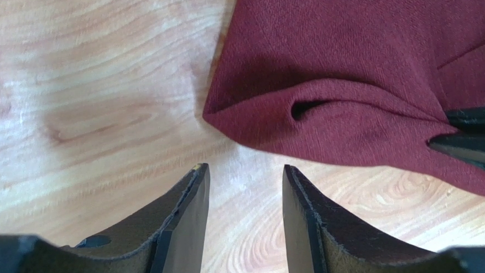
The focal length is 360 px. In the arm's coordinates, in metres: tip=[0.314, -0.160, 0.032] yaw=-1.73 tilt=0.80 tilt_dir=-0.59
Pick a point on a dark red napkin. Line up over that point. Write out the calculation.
Dark red napkin: at (403, 22)
Spot straight below the gripper: (224, 160)
Offset right in the image ~ 0.102 m
Offset up in the image ~ 0.069 m
Image right, in the arm's axes = (cos(yaw), sin(yaw)) = (cos(-1.73), sin(-1.73)) = (-0.159, -0.987)
Image up, in the arm's axes = (-sin(yaw), cos(yaw)) = (0.987, -0.159)
Move = offset right * image right + offset up * image up = 0.102 * (-0.159, -0.987) + 0.069 * (0.987, -0.159) = (0.052, -0.112) m
New position = tip + move = (0.314, -0.160) + (0.052, -0.112) = (0.366, -0.272) m
Distance to move = sqrt(0.052**2 + (-0.112)**2) = 0.123 m
Lined up already (within 0.02 m)? 0.123 >= 0.02, so no
